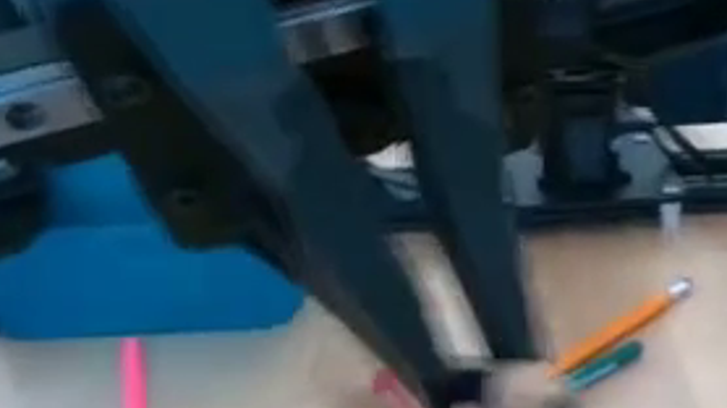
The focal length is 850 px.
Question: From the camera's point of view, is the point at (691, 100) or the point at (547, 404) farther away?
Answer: the point at (691, 100)

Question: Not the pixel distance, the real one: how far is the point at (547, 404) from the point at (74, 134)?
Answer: 10.5 cm

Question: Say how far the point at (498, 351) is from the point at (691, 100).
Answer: 218.1 cm

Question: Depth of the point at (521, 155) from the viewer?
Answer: 60.1 cm

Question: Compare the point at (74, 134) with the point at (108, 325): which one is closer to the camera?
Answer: the point at (74, 134)

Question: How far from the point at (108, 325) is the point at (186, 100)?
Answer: 38.4 cm

